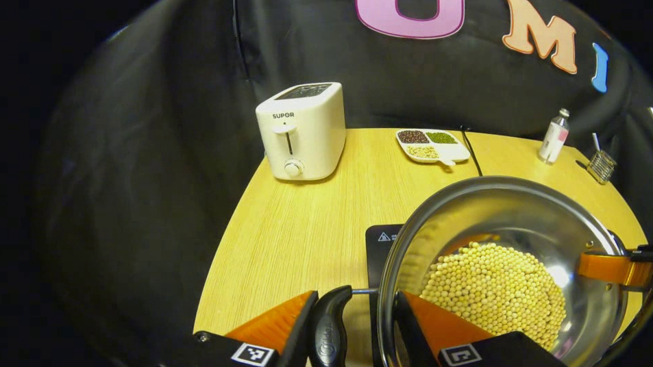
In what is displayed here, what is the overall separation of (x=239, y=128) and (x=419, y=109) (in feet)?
1.578

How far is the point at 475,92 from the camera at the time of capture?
1.492 feet

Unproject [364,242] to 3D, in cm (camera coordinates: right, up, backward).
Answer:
(5.0, -9.0, -28.4)

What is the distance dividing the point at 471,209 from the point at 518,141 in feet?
1.856

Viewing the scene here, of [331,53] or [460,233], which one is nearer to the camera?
[460,233]

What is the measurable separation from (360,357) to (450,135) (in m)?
0.545

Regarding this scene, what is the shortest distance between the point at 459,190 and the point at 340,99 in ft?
1.154

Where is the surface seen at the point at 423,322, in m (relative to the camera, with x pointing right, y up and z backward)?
(0.045, -0.077, -0.079)

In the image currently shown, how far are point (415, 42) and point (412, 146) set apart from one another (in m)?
0.320

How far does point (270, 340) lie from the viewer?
0.236 ft

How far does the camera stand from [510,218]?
0.521 feet

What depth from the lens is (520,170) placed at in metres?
0.353

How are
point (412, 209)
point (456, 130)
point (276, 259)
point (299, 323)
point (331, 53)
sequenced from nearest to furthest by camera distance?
point (299, 323) < point (276, 259) < point (412, 209) < point (331, 53) < point (456, 130)

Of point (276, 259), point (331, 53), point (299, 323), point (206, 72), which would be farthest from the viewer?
point (331, 53)

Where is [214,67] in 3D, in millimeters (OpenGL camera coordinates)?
(-258, 297, -376)

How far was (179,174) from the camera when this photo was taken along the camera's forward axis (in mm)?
325

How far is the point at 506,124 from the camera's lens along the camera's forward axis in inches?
19.05

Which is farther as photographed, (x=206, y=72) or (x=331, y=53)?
(x=331, y=53)

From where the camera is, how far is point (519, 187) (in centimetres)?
14.4

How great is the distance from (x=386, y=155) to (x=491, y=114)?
0.389 metres

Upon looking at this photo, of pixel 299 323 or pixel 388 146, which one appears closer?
pixel 299 323

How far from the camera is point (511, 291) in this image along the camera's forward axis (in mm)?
123

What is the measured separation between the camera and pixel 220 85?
1.351 ft
